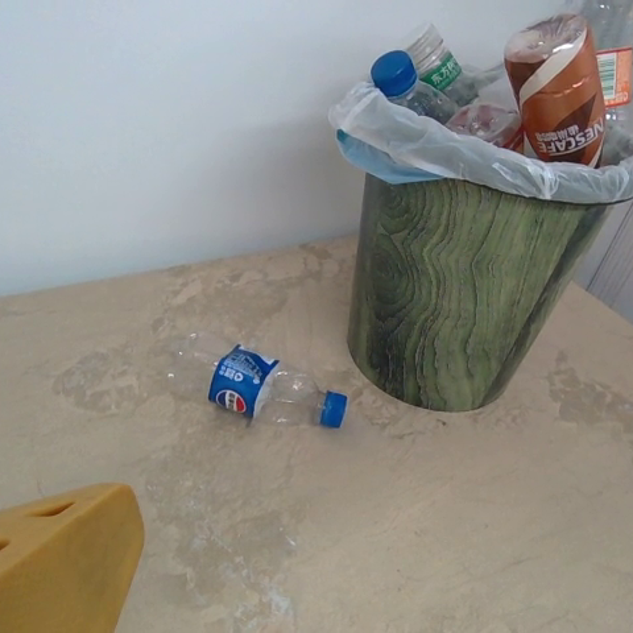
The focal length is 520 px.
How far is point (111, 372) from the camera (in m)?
0.463
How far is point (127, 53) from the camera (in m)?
0.466
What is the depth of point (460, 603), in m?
0.363
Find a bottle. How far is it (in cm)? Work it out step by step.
Location: (393, 71)
Opposite edges: (379, 58), (445, 123)
Size in pixels = √((445 − 379)² + (123 − 58)²) = 93 px
Actual size ≈ 7.0 cm
Depth = focal length × actual size ÷ size in pixels = 520 × 7.0 ÷ 93 = 39.1 cm
